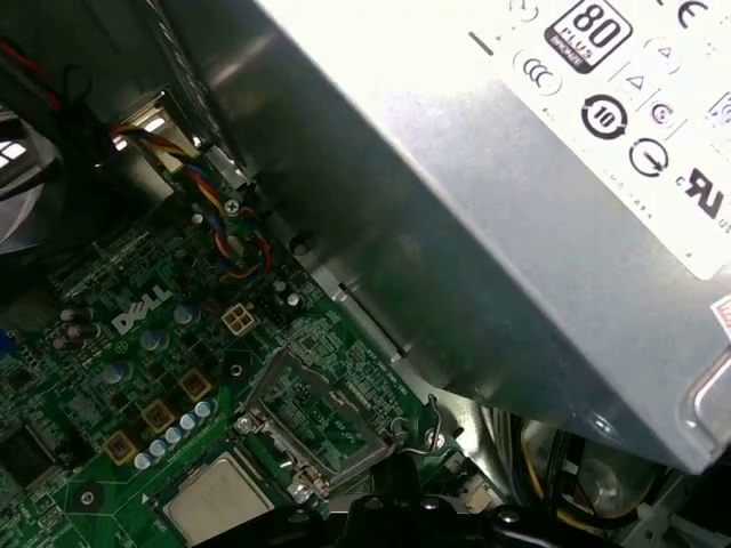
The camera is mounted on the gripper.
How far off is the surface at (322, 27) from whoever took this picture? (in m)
0.062 meters
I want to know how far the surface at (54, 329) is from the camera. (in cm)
18.7 centimeters
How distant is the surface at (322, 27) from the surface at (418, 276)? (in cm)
5.1 centimeters
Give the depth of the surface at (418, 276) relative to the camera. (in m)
0.096 meters
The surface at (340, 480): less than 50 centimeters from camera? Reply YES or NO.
YES
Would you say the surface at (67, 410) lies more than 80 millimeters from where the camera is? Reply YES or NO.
YES
